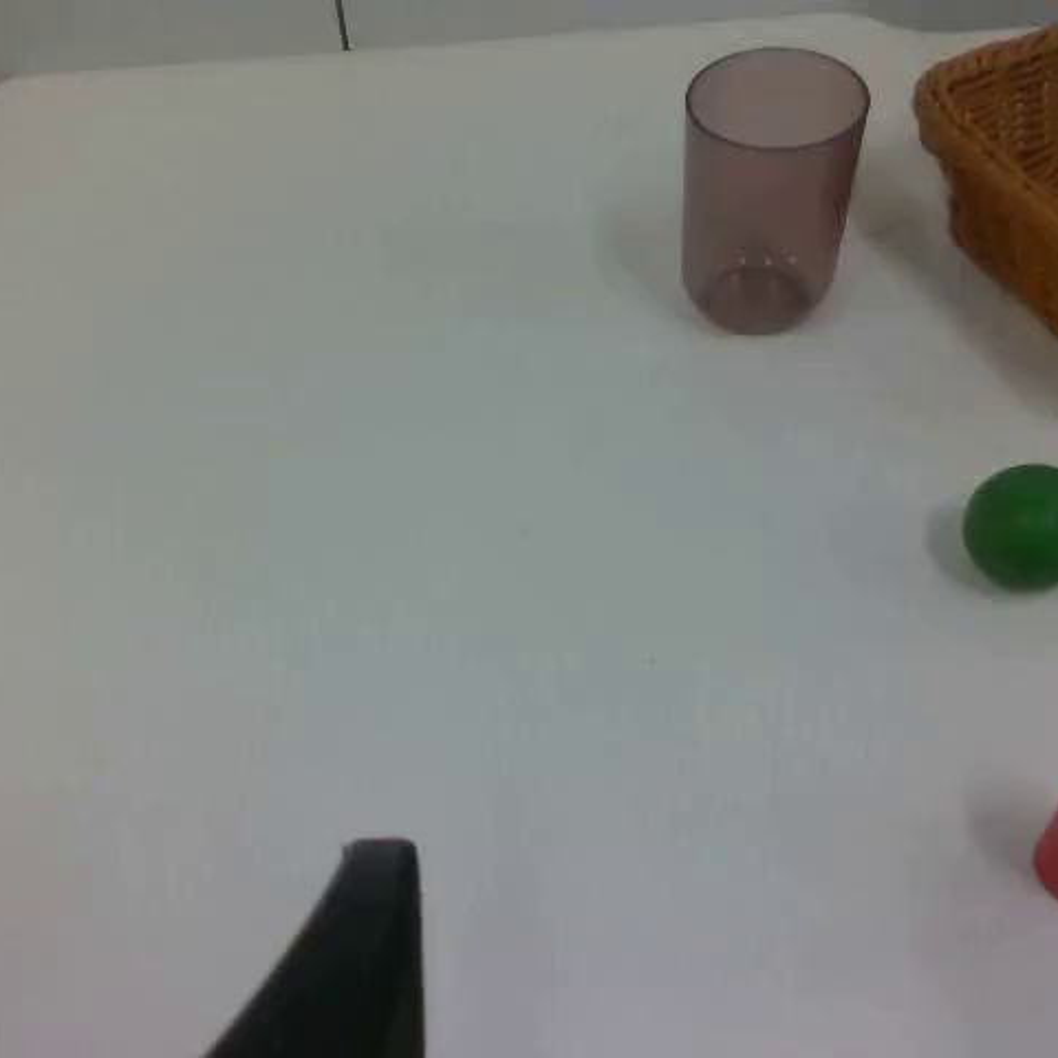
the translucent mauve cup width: 6.4 cm
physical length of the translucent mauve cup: 11.3 cm
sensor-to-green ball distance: 45.3 cm
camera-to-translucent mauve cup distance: 51.5 cm
